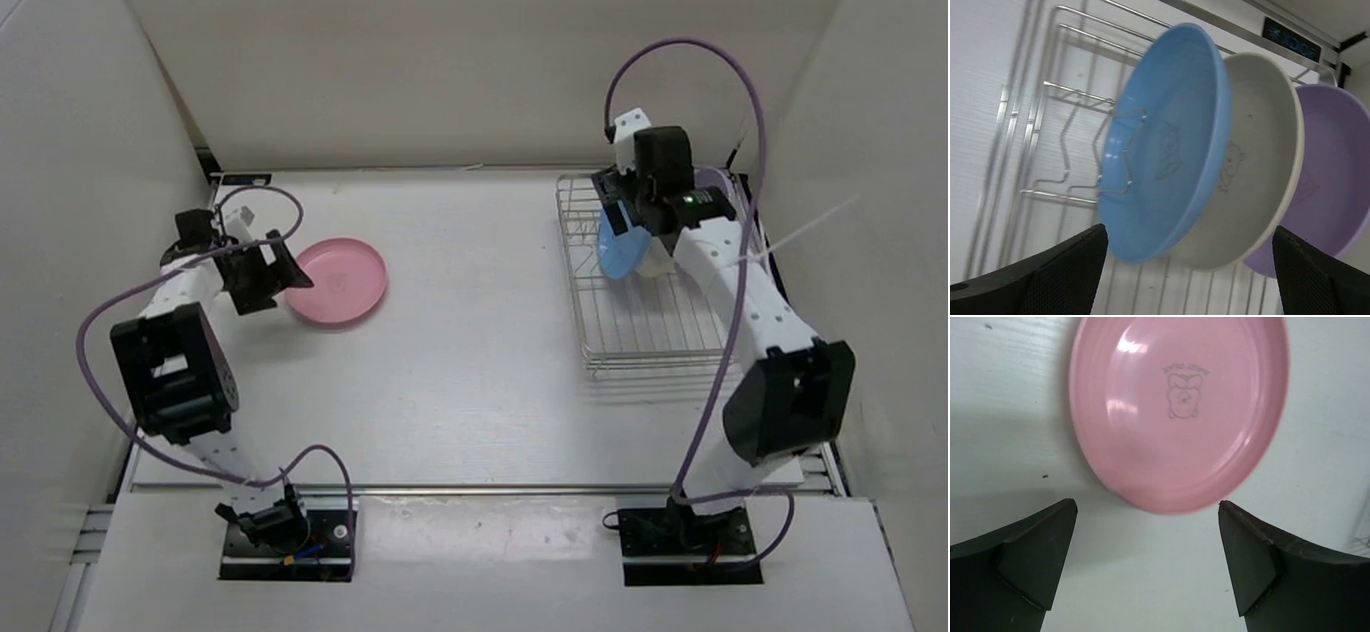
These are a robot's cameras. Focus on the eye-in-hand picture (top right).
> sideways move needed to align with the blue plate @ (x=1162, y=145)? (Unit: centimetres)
left: 3.1
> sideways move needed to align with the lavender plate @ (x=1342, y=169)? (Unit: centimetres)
right: 13.6
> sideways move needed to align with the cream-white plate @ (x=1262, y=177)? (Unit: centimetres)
right: 5.5
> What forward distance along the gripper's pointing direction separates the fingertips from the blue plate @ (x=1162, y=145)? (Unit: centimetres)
13.6
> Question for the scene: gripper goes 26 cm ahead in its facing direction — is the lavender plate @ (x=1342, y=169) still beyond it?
no
